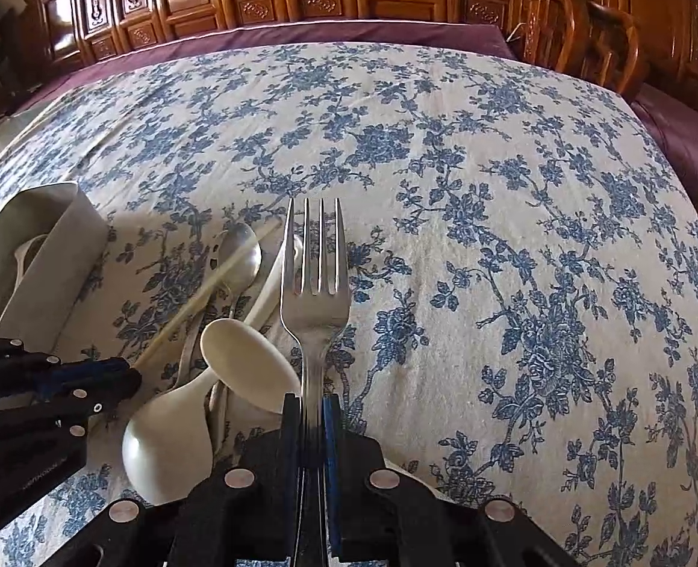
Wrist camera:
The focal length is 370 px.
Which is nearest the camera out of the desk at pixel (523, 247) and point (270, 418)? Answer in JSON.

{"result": "point (270, 418)"}

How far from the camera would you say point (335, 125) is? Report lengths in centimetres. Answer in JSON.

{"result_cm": 32.3}

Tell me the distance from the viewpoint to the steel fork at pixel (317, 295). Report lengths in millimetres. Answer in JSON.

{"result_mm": 143}

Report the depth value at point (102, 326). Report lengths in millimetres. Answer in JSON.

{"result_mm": 210}

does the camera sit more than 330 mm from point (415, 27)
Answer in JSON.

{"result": true}

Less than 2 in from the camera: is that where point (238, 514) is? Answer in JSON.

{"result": false}

